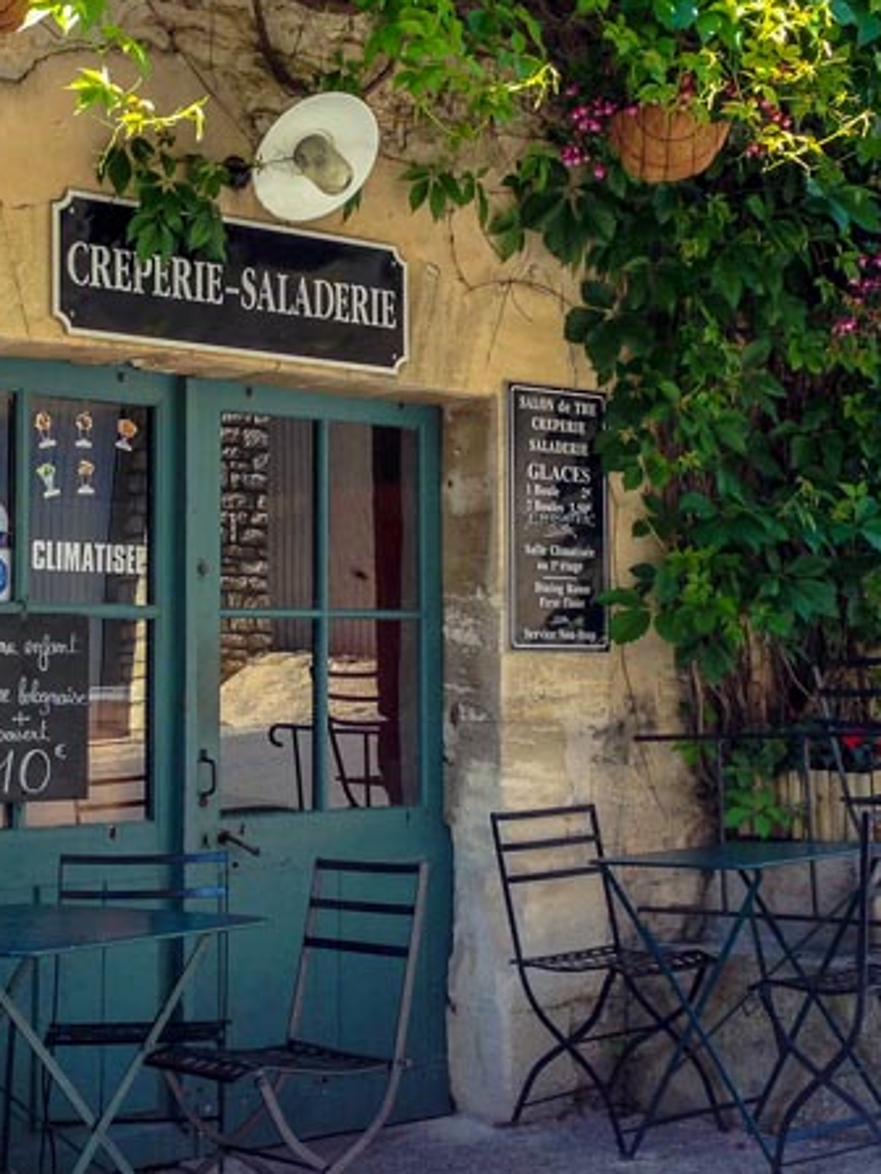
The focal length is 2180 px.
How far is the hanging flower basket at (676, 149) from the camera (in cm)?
534.4
